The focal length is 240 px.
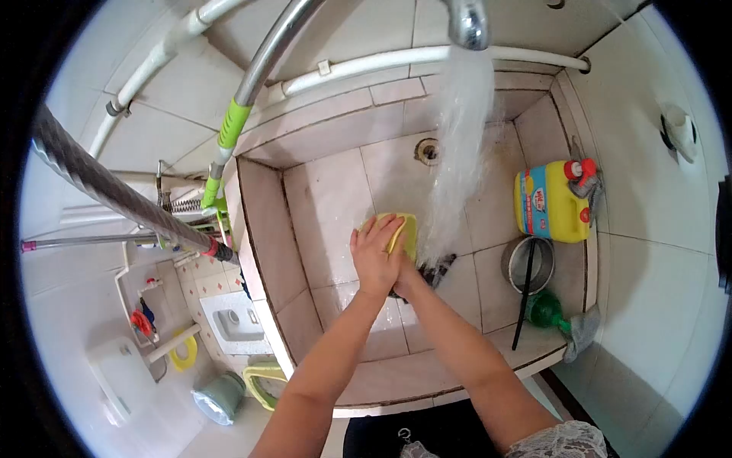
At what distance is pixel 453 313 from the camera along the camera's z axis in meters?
0.353

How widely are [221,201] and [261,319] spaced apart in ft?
0.877

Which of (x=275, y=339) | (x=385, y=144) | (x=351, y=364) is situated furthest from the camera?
(x=385, y=144)

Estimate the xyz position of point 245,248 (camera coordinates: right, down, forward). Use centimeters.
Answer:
(-23.1, 2.3, 36.3)

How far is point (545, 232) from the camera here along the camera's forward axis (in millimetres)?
371

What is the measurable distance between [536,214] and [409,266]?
0.936ft

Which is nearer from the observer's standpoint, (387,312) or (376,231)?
(376,231)

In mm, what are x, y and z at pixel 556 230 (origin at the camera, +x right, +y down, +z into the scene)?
(323, -9, 335)

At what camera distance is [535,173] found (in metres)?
0.385

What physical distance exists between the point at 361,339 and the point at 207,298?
1.286 meters

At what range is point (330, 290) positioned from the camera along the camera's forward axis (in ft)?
1.791

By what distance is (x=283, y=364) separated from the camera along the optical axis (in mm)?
378

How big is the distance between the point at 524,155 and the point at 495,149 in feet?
0.274

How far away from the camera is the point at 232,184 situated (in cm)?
35.5

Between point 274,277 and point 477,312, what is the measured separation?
1.544ft

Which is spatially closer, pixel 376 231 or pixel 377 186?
pixel 376 231

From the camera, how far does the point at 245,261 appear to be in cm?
36.6

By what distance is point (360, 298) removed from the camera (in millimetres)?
366

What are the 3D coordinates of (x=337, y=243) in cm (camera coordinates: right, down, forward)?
(-9.4, 1.9, 53.2)

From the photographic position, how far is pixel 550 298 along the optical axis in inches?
17.24

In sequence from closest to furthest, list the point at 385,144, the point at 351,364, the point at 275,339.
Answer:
1. the point at 351,364
2. the point at 275,339
3. the point at 385,144

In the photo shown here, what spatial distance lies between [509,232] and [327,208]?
43.7cm
